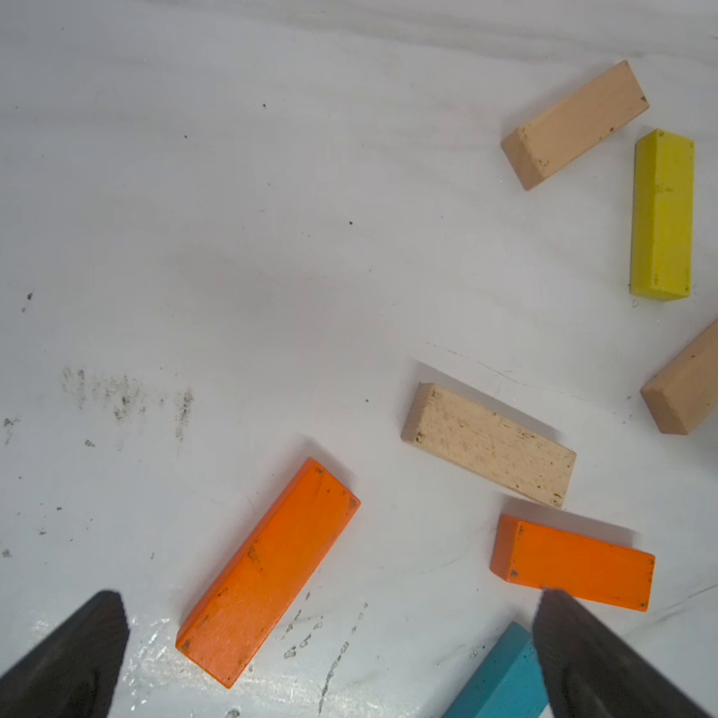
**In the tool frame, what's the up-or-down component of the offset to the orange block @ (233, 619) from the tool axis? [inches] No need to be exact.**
down 3 in

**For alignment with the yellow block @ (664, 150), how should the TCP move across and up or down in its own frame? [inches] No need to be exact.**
right 8 in / up 3 in

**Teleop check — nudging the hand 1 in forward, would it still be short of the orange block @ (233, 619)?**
yes

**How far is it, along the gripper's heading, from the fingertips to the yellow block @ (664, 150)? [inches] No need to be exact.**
approximately 8 in

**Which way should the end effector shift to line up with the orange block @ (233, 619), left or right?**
left

